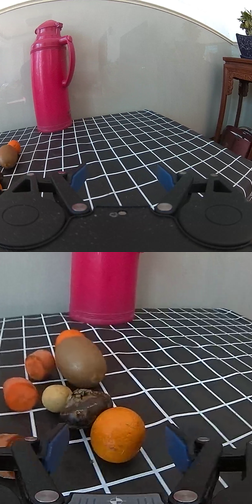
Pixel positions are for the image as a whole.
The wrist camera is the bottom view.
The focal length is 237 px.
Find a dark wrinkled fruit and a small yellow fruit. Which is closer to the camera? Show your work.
Dark wrinkled fruit: at (85, 407), depth ≈ 16.8 cm
Small yellow fruit: at (55, 398), depth ≈ 19.2 cm
Comparison: 16.8 < 19.2
Answer: dark wrinkled fruit
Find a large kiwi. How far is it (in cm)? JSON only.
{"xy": [80, 362], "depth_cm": 22.3}
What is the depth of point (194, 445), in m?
0.10
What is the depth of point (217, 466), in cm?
7.8
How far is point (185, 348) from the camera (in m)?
0.36
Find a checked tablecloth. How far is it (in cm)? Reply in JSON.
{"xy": [196, 368], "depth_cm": 29.9}
